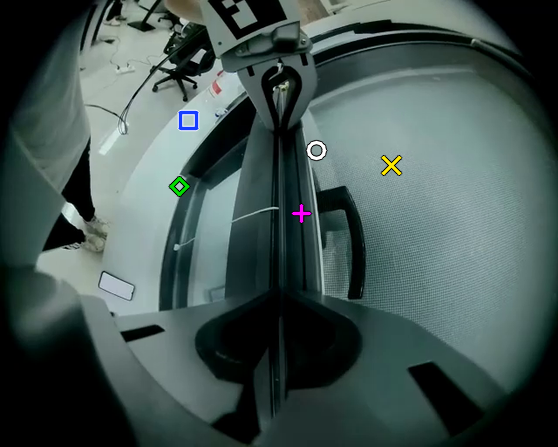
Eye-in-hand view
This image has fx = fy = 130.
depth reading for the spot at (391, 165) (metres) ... 0.15
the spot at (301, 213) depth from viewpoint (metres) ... 0.13
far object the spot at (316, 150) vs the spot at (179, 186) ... spot at (179, 186)
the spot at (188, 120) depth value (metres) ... 0.67
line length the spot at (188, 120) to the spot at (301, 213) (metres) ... 1.11
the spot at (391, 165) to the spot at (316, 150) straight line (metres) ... 0.14
